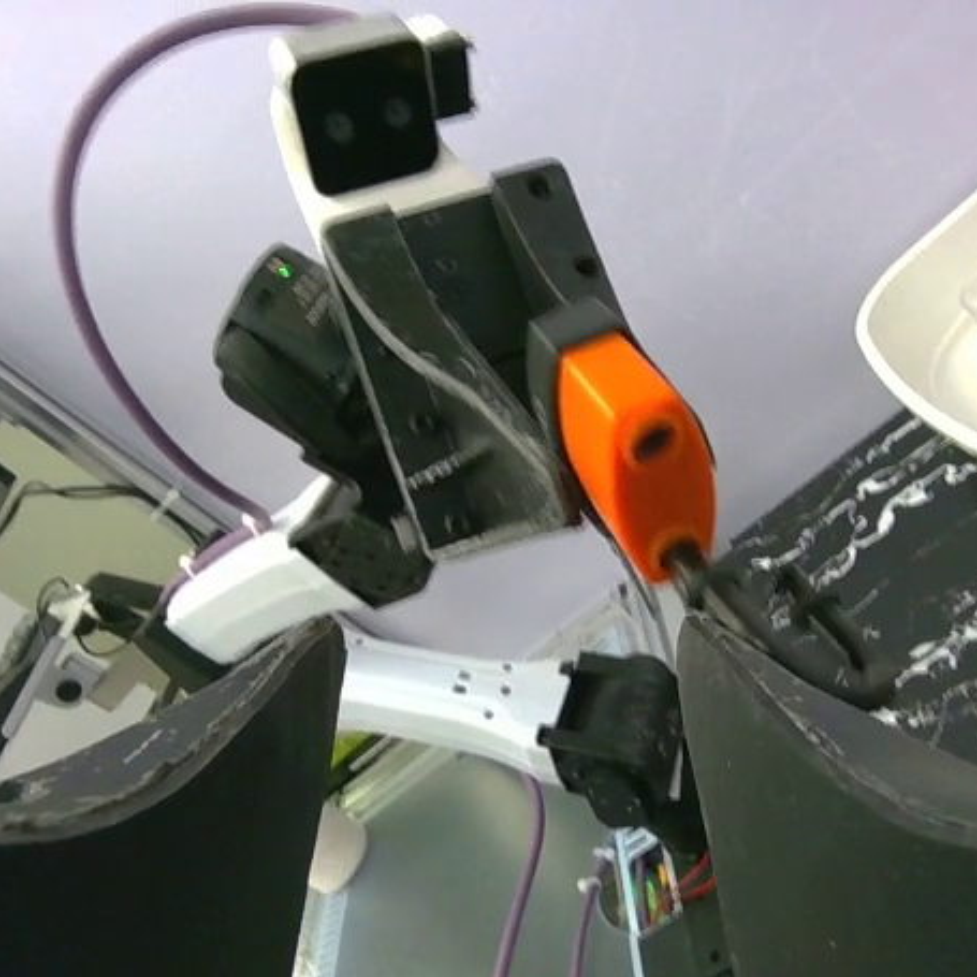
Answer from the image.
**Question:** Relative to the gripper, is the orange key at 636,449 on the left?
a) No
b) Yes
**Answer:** a)

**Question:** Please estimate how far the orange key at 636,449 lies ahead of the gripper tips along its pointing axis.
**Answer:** 2.1 cm

